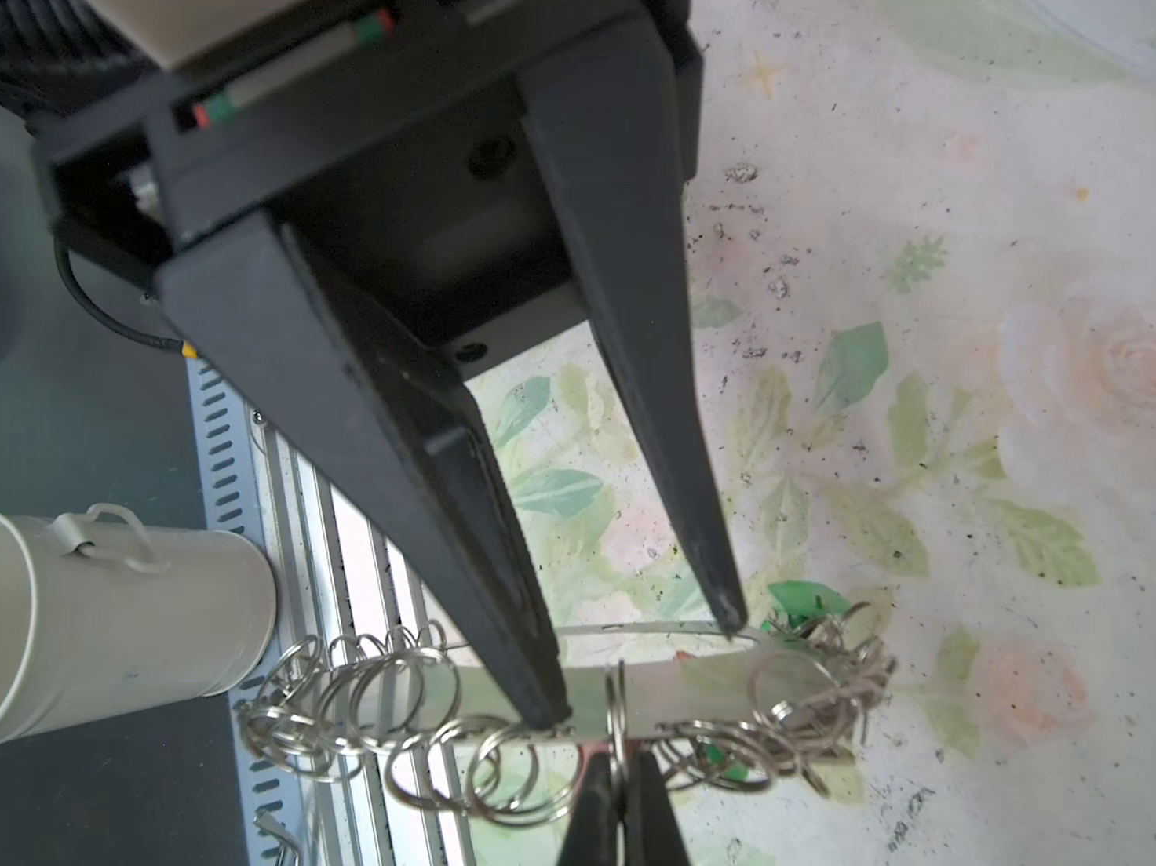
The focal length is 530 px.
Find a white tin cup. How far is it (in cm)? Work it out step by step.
Position in the image: (54, 633)
Endpoints: (77, 513), (82, 724)
Size in the image = √((82 − 77)² + (724 − 513)²) = 211 px
Real size ≈ 8.8 cm
Depth = focal length × real size ÷ size in the image = 530 × 8.8 ÷ 211 = 22.1 cm
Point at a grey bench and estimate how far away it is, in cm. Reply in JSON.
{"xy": [5, 372], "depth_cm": 39.1}
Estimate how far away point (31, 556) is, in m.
0.211
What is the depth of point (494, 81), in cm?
7.1
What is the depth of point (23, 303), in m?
0.398
